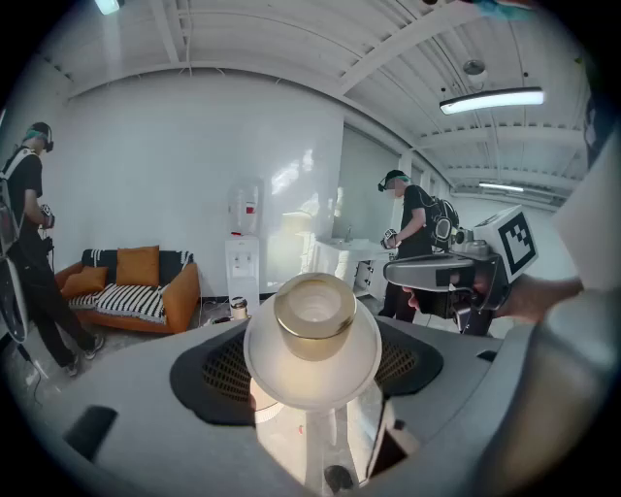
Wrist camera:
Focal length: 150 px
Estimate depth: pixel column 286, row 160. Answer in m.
1.52
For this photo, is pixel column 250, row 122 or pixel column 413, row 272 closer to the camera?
pixel column 413, row 272
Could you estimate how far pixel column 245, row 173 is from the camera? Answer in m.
1.38
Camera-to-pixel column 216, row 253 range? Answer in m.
1.45
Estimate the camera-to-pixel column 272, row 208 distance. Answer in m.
1.59
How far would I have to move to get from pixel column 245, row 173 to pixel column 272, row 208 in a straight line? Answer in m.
0.47
